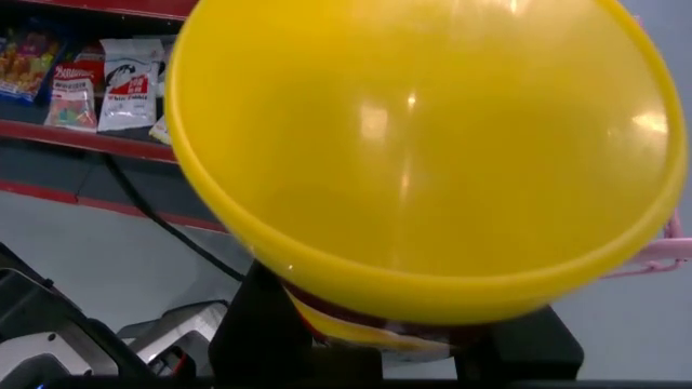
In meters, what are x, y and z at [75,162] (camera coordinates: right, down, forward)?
(-0.945, -0.118, 1.235)

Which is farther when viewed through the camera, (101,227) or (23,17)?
(101,227)

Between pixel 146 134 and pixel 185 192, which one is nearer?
pixel 146 134

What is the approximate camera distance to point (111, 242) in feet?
3.851

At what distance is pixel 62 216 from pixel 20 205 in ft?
0.559

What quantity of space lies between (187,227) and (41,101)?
1.713ft

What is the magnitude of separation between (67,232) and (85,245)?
8.9 cm

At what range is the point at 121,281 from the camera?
112.9 cm

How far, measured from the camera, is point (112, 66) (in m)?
0.797

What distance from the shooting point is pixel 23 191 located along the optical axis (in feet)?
4.101

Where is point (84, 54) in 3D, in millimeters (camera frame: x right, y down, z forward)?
(-618, -338, 836)

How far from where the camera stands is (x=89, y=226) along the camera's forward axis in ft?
3.929

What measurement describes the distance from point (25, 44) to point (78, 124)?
0.274m

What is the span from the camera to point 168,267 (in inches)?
44.52

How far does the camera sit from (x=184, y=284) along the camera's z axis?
1108 mm

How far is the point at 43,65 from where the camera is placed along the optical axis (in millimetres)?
832

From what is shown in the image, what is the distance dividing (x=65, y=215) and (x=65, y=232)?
0.063 meters

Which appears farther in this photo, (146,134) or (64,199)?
(64,199)

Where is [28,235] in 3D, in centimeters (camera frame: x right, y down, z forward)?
(-107.9, 13.2, 120.4)

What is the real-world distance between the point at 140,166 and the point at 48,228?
1.237 feet

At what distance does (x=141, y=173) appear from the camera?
120.8 cm
